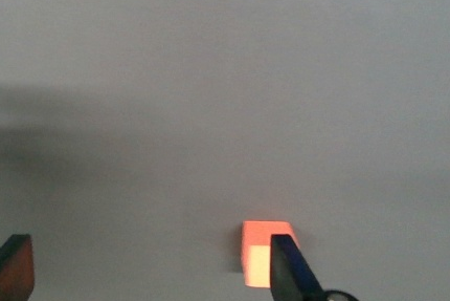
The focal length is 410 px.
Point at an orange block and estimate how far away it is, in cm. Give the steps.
Pixel: (256, 232)
Opposite edges: (269, 221), (269, 286)
Span in the image = 286 − 221 = 65 px
True span ≈ 8.4 cm
Depth = focal length × true span ÷ span in the image = 410 × 8.4 ÷ 65 = 53.0 cm
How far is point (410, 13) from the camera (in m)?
0.496
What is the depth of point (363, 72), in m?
0.517
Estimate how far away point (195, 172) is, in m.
0.562
